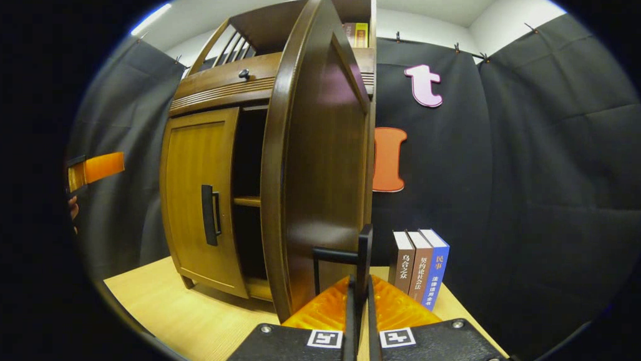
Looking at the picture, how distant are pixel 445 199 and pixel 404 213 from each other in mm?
216

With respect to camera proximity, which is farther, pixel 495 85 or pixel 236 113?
pixel 495 85

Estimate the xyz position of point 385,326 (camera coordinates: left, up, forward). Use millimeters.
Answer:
(-26, -77, 65)

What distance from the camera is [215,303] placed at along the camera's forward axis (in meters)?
0.442

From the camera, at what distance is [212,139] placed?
1.357 feet

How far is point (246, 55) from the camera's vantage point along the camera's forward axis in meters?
0.793

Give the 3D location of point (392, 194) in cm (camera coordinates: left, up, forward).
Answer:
(-30.8, -6.9, 81.9)

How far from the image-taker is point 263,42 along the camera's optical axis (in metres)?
0.736

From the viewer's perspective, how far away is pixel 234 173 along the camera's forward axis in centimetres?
41.5

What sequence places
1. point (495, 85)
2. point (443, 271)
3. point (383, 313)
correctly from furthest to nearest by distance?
point (495, 85) → point (443, 271) → point (383, 313)

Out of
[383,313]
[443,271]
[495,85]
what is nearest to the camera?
[383,313]

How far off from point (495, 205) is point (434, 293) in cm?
71.4

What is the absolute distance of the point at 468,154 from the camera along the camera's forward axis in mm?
752

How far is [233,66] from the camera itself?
1.328 feet

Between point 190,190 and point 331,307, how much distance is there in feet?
1.574

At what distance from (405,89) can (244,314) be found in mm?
1173

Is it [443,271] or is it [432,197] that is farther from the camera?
[432,197]

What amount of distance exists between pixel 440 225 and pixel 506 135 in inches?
24.94

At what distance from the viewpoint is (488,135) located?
2.374 feet

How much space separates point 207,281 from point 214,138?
43.5 cm

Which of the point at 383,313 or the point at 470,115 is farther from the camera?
the point at 470,115

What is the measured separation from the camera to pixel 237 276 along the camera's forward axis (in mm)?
411

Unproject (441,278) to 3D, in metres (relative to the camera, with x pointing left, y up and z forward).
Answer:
(-0.280, -0.271, 0.361)
